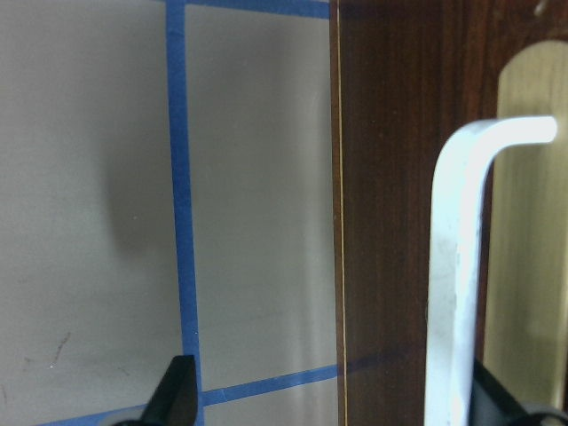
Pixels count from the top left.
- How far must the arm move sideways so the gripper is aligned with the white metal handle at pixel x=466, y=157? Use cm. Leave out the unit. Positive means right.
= 4.0
